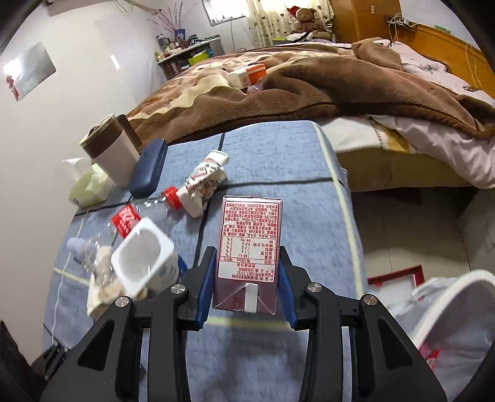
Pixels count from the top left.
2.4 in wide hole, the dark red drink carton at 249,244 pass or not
yes

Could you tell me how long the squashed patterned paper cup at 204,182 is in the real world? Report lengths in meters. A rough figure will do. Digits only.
0.08

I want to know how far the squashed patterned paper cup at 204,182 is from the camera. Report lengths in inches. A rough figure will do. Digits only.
8

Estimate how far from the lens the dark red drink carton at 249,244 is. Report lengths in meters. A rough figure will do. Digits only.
0.11

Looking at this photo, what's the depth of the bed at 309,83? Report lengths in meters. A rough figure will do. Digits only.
0.44

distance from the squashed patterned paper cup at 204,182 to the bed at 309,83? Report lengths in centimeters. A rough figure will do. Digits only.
45

